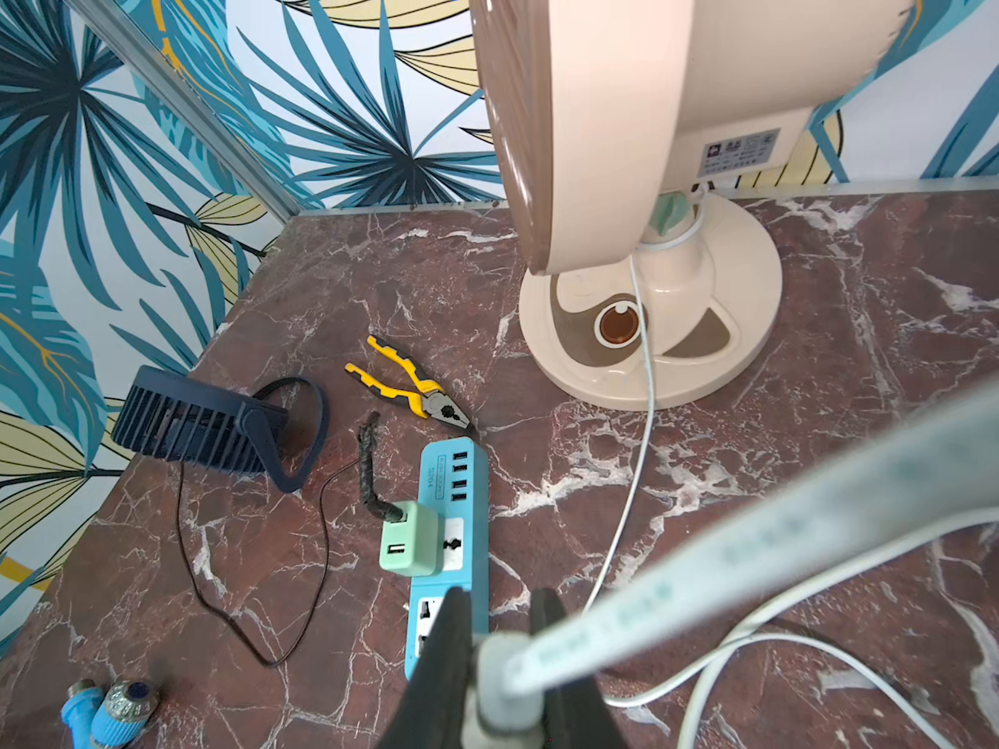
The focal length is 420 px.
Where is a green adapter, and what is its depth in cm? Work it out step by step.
Location: (411, 550)
Edge pixels: (382, 536), (439, 542)
Apparent size = √((439 − 382)² + (542 − 536)²) = 57 px
True size ≈ 4.0 cm
Depth = focal length × true size / apparent size = 420 × 4.0 / 57 = 29.5 cm
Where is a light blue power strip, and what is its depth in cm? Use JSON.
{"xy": [453, 477], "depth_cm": 33.8}
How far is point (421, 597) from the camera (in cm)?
30.2
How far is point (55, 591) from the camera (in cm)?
48.8
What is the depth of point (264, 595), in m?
0.39
